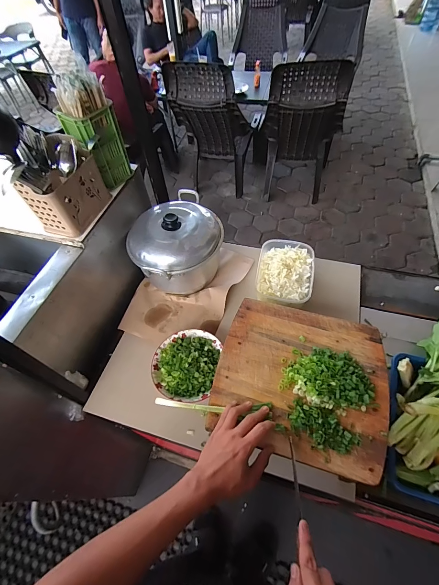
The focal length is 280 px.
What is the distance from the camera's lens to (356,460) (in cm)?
44.7

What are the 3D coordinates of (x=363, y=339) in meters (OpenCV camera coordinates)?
(0.286, 0.093, 0.564)

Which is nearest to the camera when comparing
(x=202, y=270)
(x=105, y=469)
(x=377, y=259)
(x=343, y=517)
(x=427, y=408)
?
(x=427, y=408)

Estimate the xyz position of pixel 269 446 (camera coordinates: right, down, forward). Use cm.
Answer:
(8.3, 25.3, 46.6)

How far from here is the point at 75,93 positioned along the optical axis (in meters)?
0.553

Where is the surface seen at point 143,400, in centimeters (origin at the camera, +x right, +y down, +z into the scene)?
(-17.8, 25.3, 66.7)

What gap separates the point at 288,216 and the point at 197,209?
1787 millimetres

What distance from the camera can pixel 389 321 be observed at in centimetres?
72.8

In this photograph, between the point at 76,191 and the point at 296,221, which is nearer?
the point at 76,191

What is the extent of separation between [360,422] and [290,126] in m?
1.982

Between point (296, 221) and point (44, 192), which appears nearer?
point (44, 192)

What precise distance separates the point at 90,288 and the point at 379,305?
0.767m

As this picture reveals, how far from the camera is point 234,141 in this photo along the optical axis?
2.311 m

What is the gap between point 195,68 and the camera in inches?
67.90

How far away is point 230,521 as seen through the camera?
117.4 cm

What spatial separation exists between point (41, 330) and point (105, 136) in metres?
0.447

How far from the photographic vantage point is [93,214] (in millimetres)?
647

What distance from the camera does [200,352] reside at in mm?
661

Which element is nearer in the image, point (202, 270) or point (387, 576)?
point (202, 270)

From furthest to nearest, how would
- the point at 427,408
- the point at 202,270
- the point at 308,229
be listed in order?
the point at 308,229
the point at 202,270
the point at 427,408

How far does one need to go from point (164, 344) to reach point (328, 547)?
1090mm

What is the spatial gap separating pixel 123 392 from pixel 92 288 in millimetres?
261

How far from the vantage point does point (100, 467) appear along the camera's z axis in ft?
2.816
